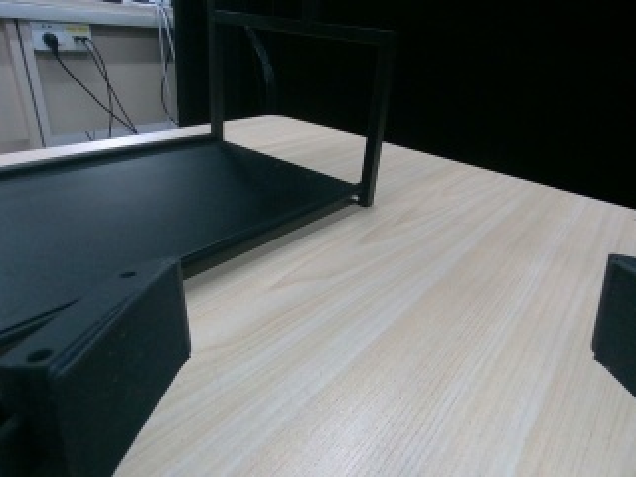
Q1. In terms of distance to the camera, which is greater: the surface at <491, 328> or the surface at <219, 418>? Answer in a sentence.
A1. From the camera's viewpoint, the farther of the surface at <491, 328> and the surface at <219, 418> is the surface at <491, 328>.

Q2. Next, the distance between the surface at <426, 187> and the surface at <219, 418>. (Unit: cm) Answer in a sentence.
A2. As the crow flies, the surface at <426, 187> to the surface at <219, 418> is 33.3 cm.

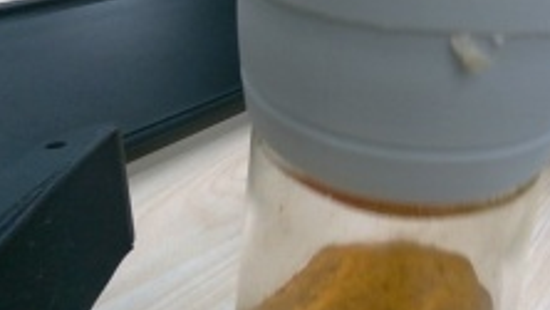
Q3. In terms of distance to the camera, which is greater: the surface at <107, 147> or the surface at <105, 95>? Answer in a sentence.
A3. From the camera's viewpoint, the farther of the surface at <107, 147> and the surface at <105, 95> is the surface at <105, 95>.

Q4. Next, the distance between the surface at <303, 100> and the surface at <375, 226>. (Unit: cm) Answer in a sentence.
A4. As the crow flies, the surface at <303, 100> to the surface at <375, 226> is 2.4 cm.

